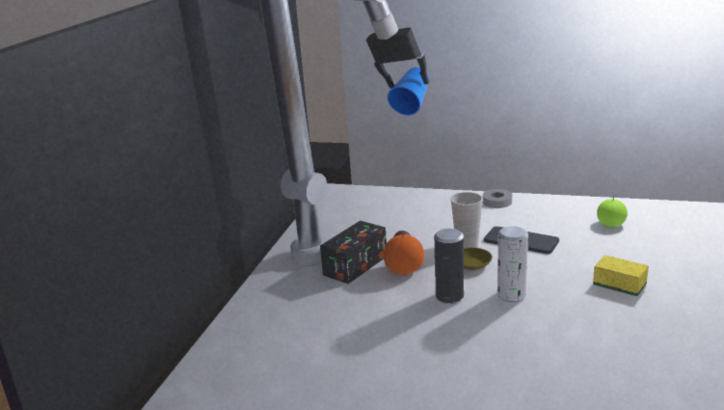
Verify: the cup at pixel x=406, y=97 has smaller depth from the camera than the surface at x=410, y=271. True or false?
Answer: false
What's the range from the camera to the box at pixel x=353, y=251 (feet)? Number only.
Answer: 4.6
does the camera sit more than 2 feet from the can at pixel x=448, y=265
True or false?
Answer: true
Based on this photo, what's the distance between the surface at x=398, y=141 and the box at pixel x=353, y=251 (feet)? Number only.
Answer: 2.4
